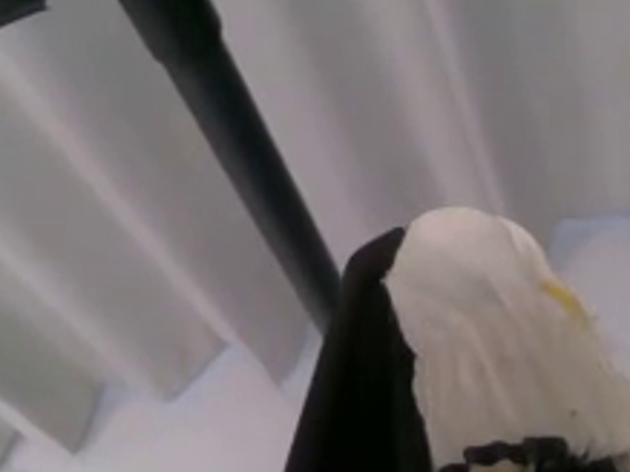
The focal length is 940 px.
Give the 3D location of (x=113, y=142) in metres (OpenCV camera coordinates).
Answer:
(-0.238, -0.110, 1.127)

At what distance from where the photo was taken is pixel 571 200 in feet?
4.664

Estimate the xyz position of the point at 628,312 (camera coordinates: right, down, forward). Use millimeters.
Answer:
(461, 113, 1356)

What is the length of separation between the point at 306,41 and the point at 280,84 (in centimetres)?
6.5

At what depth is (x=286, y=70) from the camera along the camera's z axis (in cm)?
110.8

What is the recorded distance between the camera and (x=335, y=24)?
3.547ft

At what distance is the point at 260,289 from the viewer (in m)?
1.393

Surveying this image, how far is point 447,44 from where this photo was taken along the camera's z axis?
3.602 feet

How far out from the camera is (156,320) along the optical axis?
55.73 inches

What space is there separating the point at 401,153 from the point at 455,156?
7.4cm

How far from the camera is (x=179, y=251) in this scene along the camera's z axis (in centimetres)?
127.7

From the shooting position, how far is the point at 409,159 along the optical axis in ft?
4.194

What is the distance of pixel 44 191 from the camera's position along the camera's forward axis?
1.168m

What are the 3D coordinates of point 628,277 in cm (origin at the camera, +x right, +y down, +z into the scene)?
(47.1, 6.3, 138.6)
